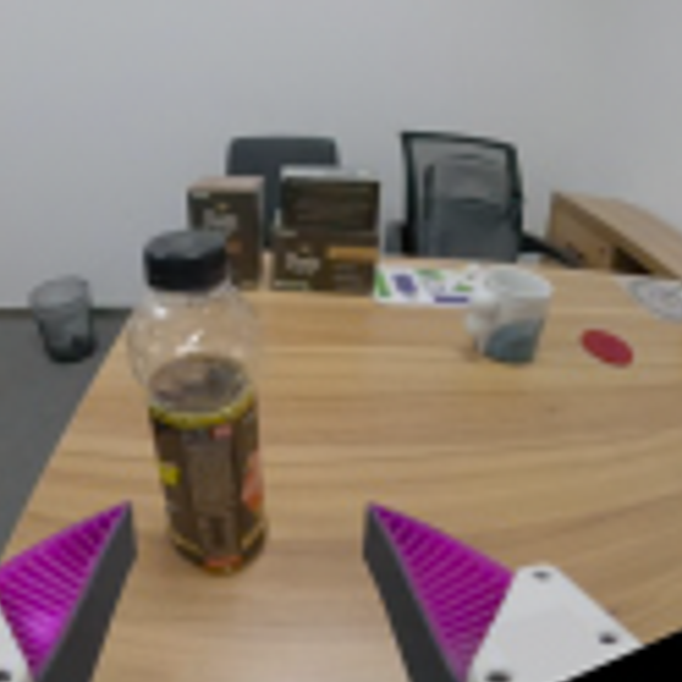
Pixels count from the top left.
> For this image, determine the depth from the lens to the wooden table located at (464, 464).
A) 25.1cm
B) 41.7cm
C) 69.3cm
B)
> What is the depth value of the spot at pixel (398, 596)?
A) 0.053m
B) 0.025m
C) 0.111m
C)
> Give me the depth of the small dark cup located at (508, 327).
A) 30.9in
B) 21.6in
B)
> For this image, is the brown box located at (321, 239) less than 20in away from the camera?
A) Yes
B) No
B)
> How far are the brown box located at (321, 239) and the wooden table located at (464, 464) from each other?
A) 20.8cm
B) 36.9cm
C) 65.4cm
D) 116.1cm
B)
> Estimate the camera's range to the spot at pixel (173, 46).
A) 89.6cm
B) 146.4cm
B)
